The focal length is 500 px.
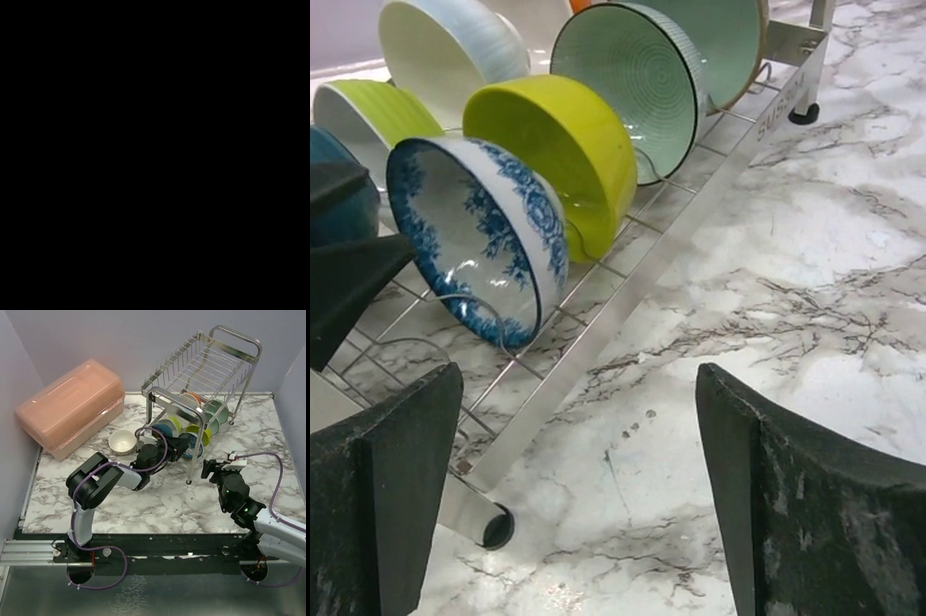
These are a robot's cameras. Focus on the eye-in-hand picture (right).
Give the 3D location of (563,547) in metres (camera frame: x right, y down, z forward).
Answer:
(-0.029, 0.126, 0.261)

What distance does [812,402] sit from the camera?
287 millimetres

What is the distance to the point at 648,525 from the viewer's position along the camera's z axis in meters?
0.262

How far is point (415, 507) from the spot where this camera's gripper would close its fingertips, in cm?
5.6

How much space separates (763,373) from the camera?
0.300 metres

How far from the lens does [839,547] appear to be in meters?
0.062

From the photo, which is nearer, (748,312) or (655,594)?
(655,594)

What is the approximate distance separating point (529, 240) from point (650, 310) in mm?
136

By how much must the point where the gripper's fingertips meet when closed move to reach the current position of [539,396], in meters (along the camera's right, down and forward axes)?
(-0.024, 0.020, 0.082)

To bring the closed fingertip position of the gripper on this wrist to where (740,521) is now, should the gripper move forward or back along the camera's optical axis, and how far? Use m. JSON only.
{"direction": "back", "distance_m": 0.044}

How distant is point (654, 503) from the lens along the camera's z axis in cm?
26.7

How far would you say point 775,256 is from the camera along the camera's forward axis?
0.345m

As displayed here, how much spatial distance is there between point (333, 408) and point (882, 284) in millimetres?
310

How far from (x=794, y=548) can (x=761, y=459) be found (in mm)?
17

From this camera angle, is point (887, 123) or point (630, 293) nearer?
point (630, 293)

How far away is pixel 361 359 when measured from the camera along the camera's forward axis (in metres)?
0.343

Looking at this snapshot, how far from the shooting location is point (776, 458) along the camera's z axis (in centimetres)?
8.4

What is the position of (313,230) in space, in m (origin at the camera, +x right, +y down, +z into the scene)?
(-0.162, -0.041, 0.259)

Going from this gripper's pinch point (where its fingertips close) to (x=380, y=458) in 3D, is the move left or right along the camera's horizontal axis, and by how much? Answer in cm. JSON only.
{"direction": "left", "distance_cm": 3.3}

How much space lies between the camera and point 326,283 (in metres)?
0.212

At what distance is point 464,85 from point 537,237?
17.3cm

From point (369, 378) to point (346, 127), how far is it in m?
0.163

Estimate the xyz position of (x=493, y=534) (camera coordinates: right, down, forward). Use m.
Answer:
(-0.067, 0.121, 0.264)

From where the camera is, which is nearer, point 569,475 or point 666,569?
point 666,569

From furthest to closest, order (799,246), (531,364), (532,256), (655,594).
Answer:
(799,246)
(531,364)
(655,594)
(532,256)

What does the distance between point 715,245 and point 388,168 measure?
21.5 centimetres

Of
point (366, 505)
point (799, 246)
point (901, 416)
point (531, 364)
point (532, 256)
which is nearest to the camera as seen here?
point (366, 505)
